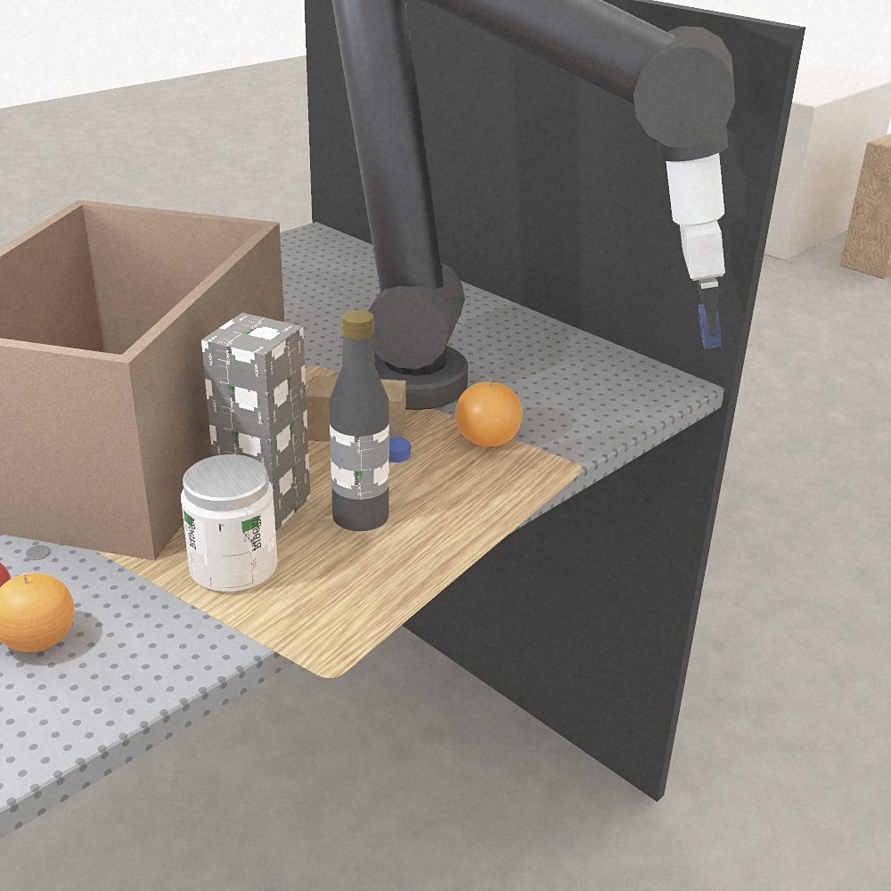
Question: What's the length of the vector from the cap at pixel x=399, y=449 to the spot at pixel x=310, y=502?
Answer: ~0.13 meters

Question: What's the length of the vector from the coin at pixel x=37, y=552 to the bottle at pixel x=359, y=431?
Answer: ~0.34 meters

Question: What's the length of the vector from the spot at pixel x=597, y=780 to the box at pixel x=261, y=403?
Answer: ~1.10 meters

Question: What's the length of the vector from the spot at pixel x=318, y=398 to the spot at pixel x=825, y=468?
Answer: ~1.84 meters

